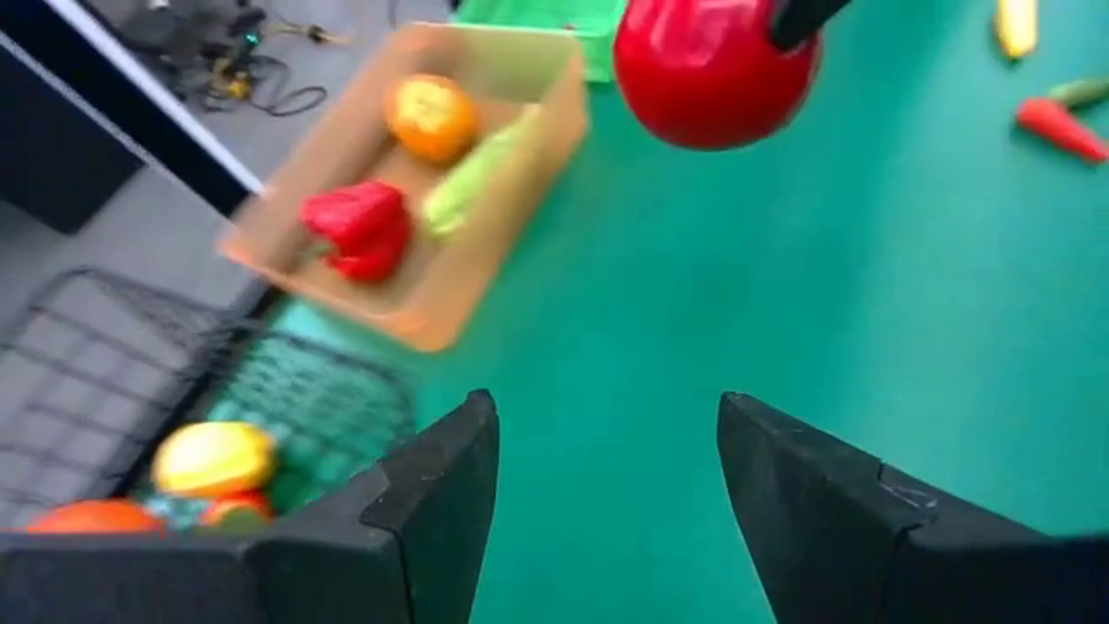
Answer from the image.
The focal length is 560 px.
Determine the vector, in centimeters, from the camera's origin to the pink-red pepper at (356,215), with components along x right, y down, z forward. -14.1, -7.0, 38.8
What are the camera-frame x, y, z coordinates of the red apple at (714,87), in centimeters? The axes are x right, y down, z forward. 4.9, -7.3, 17.7
